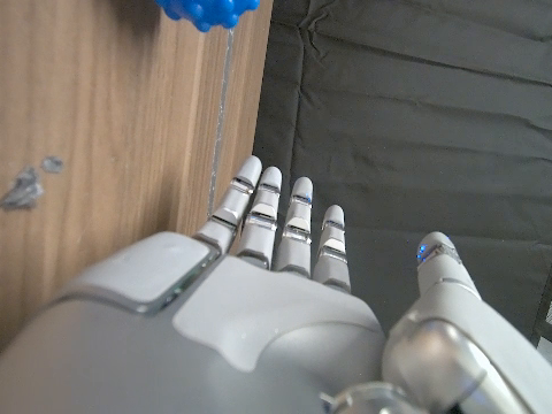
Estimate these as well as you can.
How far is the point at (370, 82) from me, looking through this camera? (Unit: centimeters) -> about 56.9 centimeters
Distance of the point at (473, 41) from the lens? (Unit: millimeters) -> about 537 millimeters
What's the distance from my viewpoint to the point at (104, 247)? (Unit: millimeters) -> about 146 millimeters
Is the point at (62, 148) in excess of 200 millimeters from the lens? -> no
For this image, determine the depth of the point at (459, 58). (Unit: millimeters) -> about 543 millimeters
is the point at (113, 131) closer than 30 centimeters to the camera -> yes
